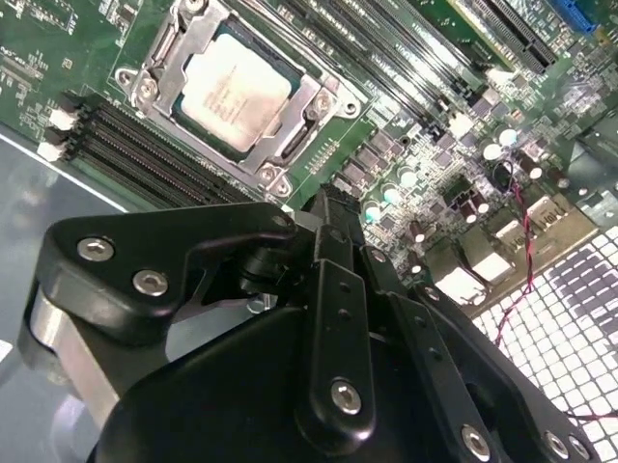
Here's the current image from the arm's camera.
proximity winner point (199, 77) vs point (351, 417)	point (351, 417)
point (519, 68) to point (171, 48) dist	155 mm
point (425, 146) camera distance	192 mm
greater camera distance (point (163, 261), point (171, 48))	point (171, 48)
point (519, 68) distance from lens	168 mm
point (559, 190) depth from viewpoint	193 mm
